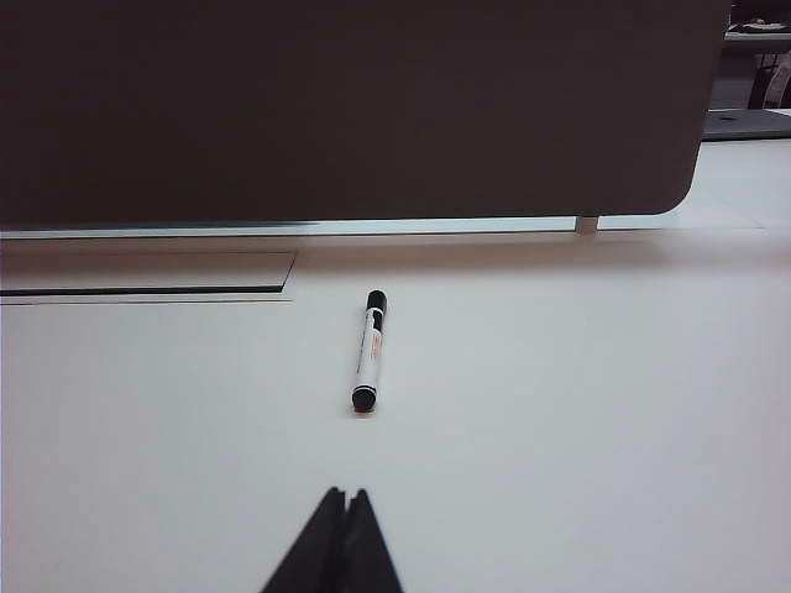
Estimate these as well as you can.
* **fingers to the black marker at pixel <368, 350> forward along the gripper's axis (cm):** 26
